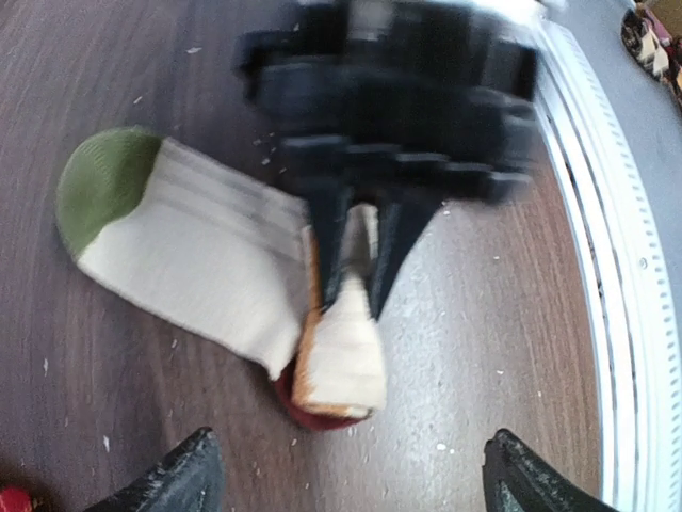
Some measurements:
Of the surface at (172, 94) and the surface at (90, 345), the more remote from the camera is the surface at (172, 94).
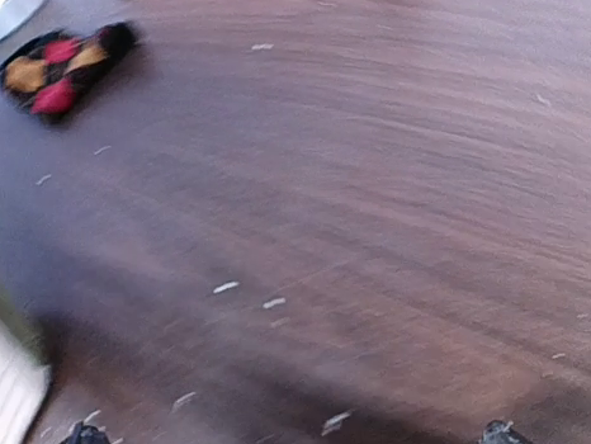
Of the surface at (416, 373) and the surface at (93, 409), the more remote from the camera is the surface at (93, 409).
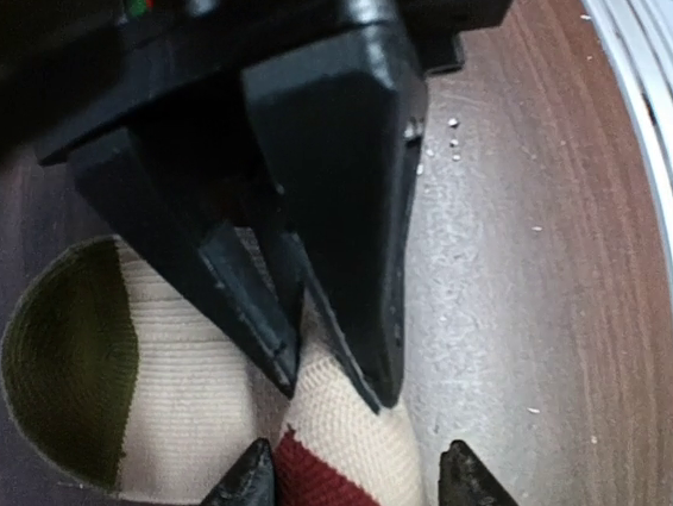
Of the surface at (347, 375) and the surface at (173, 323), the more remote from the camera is the surface at (173, 323).
